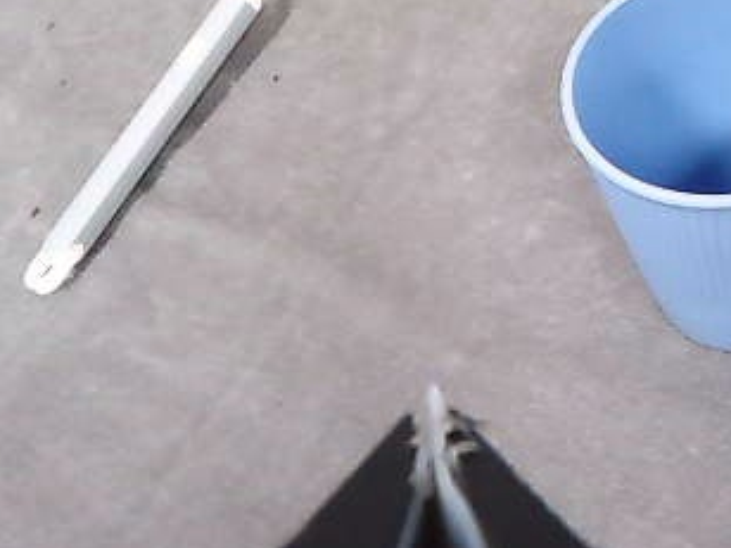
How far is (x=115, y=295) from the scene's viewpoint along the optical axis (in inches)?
17.64

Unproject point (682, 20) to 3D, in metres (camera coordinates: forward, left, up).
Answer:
(0.294, -0.089, 0.071)

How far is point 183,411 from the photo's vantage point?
0.407 meters

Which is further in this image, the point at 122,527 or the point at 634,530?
the point at 122,527

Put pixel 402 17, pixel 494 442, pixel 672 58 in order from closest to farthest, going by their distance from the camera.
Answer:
pixel 672 58, pixel 494 442, pixel 402 17

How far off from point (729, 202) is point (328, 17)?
0.279 metres

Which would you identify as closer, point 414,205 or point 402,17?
point 414,205

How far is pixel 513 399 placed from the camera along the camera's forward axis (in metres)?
0.364

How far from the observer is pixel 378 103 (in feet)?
1.491

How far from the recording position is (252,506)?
1.238ft

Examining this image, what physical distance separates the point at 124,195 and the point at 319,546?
0.393m

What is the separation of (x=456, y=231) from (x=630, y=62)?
0.404 feet

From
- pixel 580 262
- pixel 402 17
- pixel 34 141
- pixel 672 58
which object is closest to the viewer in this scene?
pixel 672 58

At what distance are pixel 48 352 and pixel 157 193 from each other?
81 mm

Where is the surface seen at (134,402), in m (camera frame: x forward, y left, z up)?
(0.417, 0.088, -0.049)

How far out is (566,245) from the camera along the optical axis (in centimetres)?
38.8

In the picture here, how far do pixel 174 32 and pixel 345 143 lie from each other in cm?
12.8

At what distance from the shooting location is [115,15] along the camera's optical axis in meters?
0.545

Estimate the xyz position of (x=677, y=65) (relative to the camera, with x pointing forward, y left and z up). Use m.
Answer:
(0.308, -0.092, 0.061)

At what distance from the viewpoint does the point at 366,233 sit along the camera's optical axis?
42.1 cm

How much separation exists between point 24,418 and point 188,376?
69 millimetres

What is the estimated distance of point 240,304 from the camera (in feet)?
1.391

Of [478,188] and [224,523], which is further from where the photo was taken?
[478,188]
